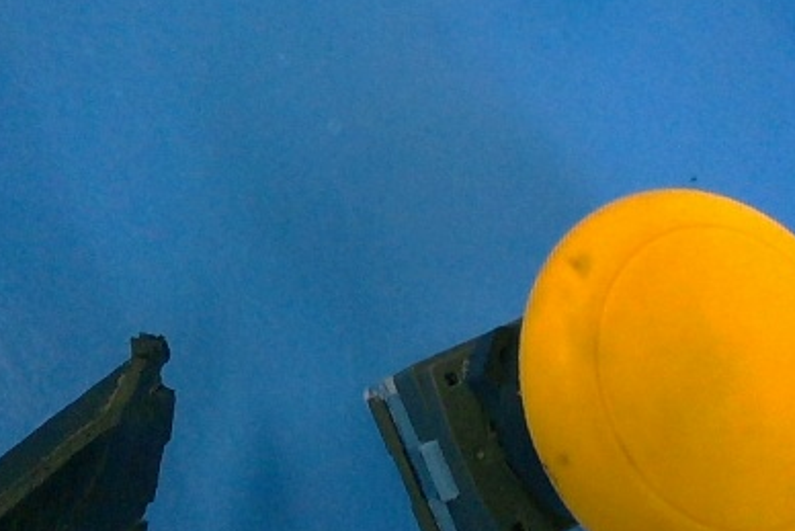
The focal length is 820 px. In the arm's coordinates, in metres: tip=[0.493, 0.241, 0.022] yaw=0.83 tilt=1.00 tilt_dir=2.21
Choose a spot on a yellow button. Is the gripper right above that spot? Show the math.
Yellow button: pixel (699, 392)
Spot straight below the gripper: (502, 381)
Gap right in the image: about 0.007 m
Gap up in the image: about -0.007 m
Image right, in the arm's axes = (cos(yaw), sin(yaw)) = (cos(0.83), sin(0.83)) = (0.675, 0.738)
Image up, in the arm's axes = (-sin(yaw), cos(yaw)) = (-0.738, 0.675)
Move = gap right * image right + gap up * image up = 0.007 * (0.675, 0.738) + (-0.007) * (-0.738, 0.675) = (0.010, 0.000) m
Goal = tip + move = (0.493, 0.241) + (0.010, 0.000) = (0.503, 0.241) m
Length of the move = sqrt(0.010^2 + 0.000^2) = 0.010 m
Lined up (within 0.02 m)? 0.010 < 0.02, so yes
